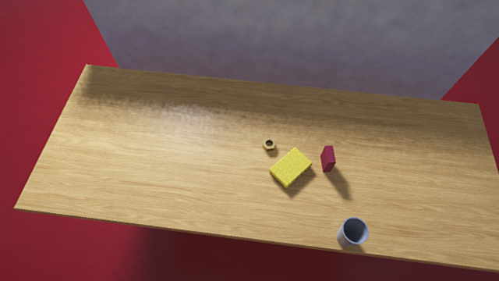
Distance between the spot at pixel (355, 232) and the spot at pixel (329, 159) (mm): 212
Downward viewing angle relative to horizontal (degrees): 61
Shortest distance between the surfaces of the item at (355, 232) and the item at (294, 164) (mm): 183
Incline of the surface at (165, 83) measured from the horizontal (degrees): 0
